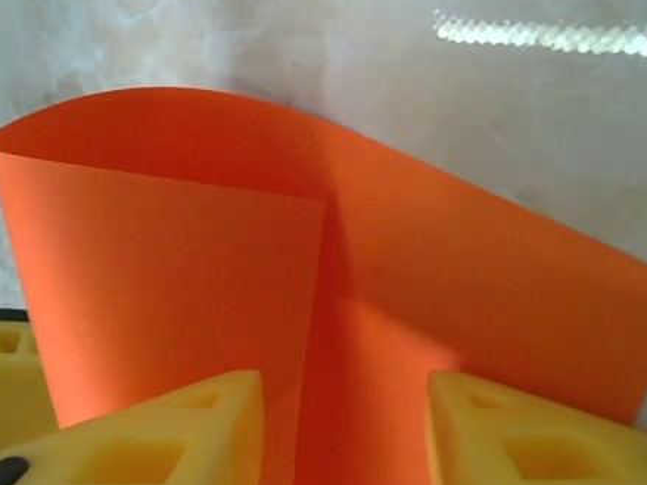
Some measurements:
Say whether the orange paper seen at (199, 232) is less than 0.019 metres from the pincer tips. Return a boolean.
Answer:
false
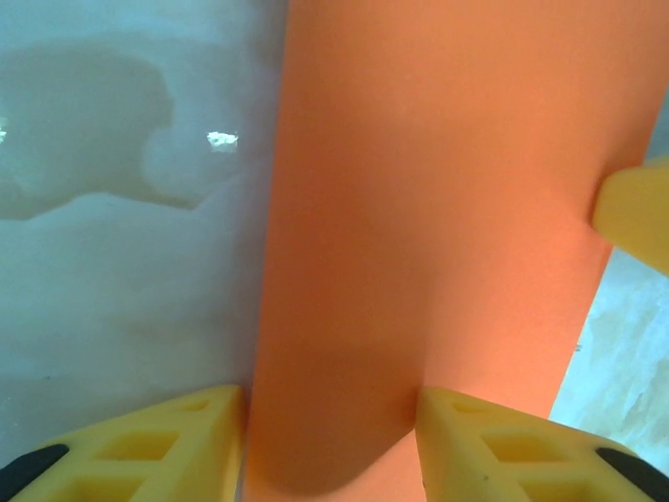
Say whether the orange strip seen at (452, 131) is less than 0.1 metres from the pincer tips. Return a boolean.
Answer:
true
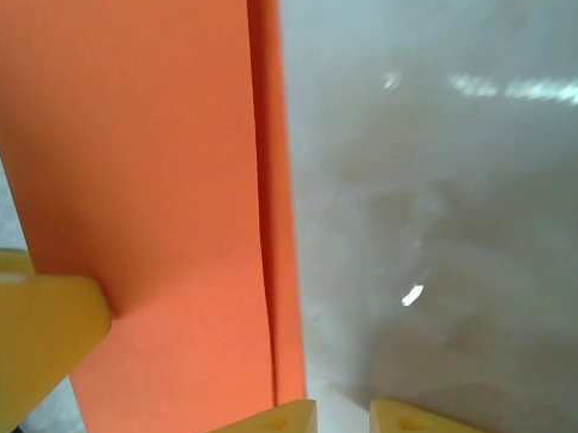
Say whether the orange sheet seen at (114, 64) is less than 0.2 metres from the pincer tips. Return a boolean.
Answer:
true
